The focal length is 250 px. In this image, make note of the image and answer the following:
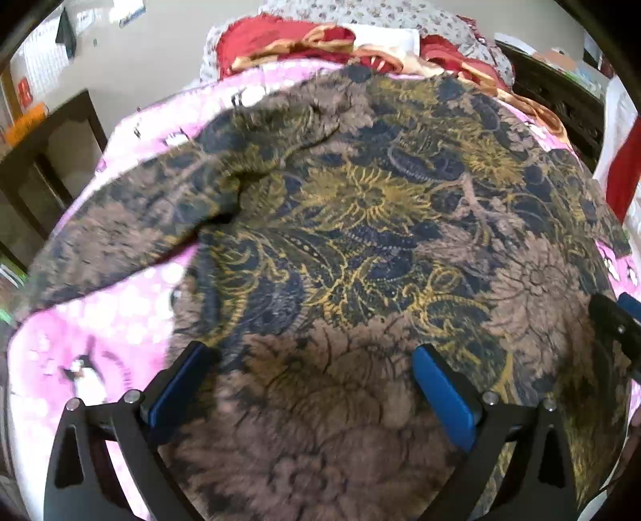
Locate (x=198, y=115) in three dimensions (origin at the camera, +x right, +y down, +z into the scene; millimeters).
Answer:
(-149, -211, 253)

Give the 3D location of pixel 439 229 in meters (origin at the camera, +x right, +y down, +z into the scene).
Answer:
(0.090, -0.031, 0.151)

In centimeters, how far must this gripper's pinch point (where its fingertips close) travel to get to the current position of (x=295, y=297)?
2.4

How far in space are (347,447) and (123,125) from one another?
521 millimetres

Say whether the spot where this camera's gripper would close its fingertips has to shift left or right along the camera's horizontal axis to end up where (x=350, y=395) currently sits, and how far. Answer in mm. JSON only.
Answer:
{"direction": "right", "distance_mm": 19}

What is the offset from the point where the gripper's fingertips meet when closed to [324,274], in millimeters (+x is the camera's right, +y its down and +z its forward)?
(8, -35, 9)

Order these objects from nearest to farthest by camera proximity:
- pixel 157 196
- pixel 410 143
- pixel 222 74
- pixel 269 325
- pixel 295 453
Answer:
pixel 295 453, pixel 269 325, pixel 157 196, pixel 410 143, pixel 222 74

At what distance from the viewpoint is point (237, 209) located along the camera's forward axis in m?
0.17

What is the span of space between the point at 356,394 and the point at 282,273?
78 mm

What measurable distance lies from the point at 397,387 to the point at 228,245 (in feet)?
0.43

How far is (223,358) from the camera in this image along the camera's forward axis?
0.385 ft

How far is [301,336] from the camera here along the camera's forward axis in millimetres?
122

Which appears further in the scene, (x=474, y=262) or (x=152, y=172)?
(x=152, y=172)

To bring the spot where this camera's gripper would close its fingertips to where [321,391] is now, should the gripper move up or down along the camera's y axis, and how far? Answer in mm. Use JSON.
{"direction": "down", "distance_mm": 21}

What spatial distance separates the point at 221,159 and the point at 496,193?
0.800ft

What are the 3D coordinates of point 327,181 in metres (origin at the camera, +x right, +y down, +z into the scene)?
(0.014, -0.072, 0.182)

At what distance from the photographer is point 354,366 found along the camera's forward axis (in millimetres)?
113

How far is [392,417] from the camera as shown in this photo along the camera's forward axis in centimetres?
9.7

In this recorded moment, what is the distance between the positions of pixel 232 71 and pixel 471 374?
1.601ft

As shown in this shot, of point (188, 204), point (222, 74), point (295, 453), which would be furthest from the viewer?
point (222, 74)

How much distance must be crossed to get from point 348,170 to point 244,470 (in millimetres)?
216

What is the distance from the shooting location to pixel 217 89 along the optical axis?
266 mm

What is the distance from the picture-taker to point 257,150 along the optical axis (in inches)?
8.08

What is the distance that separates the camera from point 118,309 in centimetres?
13.1

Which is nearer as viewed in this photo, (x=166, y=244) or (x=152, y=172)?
(x=166, y=244)

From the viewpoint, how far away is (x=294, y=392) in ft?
0.35

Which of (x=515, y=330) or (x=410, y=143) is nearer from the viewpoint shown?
(x=515, y=330)
